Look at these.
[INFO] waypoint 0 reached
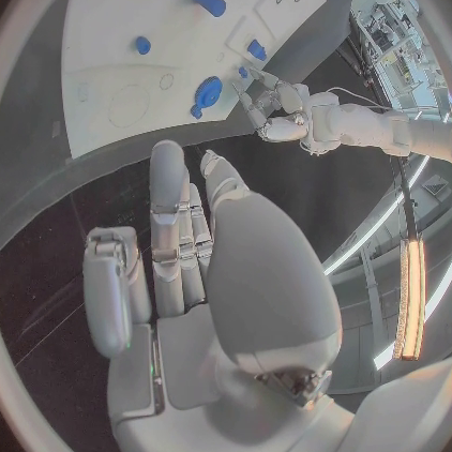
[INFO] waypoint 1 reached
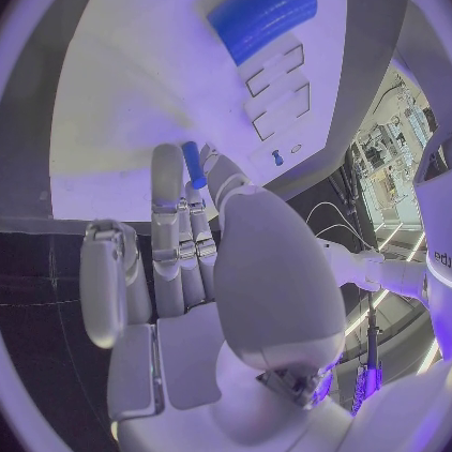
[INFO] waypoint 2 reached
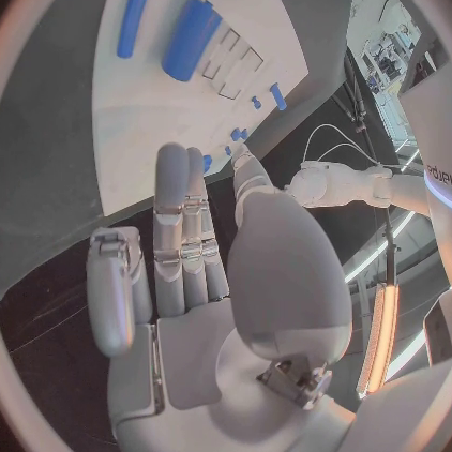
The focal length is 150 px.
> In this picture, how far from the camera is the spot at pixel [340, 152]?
55 cm.
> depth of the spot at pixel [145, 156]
20 cm.
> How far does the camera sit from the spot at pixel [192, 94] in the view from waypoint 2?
16 cm.
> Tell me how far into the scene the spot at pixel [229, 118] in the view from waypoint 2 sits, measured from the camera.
25 cm.
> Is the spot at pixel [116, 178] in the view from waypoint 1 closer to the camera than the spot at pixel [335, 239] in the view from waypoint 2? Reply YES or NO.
YES.
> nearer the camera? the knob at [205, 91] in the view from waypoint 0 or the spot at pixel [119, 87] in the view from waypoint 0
The spot at pixel [119, 87] in the view from waypoint 0.
